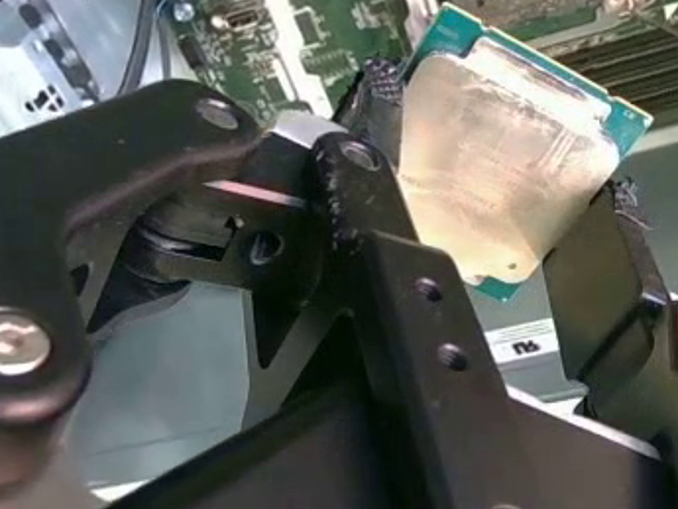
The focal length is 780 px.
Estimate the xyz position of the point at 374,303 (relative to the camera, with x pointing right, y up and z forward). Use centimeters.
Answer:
(0.4, -0.5, 8.3)

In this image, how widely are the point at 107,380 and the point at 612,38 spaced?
0.835 feet

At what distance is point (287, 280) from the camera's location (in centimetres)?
11.2

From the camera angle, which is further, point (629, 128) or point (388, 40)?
point (388, 40)

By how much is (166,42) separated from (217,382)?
0.147 meters

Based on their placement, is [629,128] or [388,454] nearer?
[388,454]

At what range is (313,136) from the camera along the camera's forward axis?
122 millimetres

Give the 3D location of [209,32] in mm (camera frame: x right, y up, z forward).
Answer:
(-53, 93, 329)

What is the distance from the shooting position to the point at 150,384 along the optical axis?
0.329m

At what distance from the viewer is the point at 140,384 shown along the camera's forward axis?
0.332 meters

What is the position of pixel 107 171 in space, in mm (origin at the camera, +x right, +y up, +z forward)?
(-25, 9, 87)

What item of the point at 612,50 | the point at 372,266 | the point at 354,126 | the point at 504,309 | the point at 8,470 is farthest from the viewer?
the point at 612,50

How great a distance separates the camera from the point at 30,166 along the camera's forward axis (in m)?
0.083

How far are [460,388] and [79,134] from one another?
5.1 centimetres

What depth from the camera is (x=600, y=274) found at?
133 mm

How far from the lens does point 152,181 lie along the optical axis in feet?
0.298

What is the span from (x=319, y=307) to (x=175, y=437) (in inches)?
8.29

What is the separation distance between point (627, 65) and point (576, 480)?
0.881ft

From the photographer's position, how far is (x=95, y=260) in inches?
3.50

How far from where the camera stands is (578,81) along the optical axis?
13.4cm

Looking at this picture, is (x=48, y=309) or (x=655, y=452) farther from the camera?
(x=655, y=452)

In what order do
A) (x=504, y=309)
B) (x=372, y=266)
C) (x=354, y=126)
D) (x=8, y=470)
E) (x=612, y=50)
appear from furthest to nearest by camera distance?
1. (x=612, y=50)
2. (x=504, y=309)
3. (x=354, y=126)
4. (x=372, y=266)
5. (x=8, y=470)

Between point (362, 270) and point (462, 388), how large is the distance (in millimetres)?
19
